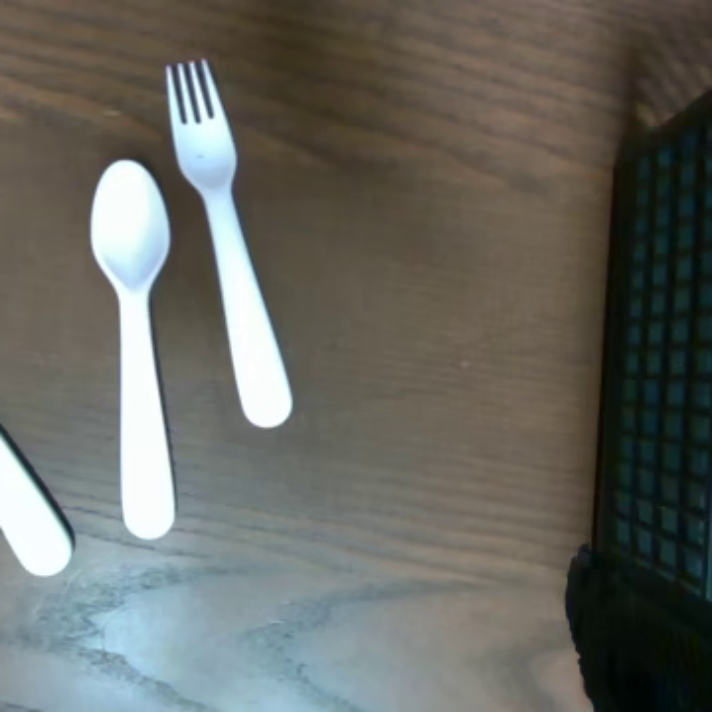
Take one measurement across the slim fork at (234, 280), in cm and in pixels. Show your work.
Physical size ≈ 16.5 cm
Edge pixels: (186, 64), (268, 426)
Size in pixels = √((268 - 186)² + (426 - 64)²) = 371 px
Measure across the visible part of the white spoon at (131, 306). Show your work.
Physical size ≈ 16.1 cm
Edge pixels: (128, 160), (137, 534)
Size in pixels = √((137 - 128)² + (534 - 160)²) = 374 px
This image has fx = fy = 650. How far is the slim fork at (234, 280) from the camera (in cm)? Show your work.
Distance from the camera = focal length × physical size / size in pixels = 650 × 16.5 / 371 = 28.9 cm
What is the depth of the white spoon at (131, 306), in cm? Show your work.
Distance from the camera = focal length × physical size / size in pixels = 650 × 16.1 / 374 = 28.0 cm
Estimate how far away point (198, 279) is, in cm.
28.4
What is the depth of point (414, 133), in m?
0.294
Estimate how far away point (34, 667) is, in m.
0.274
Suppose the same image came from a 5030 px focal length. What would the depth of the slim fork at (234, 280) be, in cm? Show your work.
Distance from the camera = focal length × physical size / size in pixels = 5030 × 16.5 / 371 = 223.7 cm
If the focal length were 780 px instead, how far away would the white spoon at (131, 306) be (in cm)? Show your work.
Distance from the camera = focal length × physical size / size in pixels = 780 × 16.1 / 374 = 33.6 cm
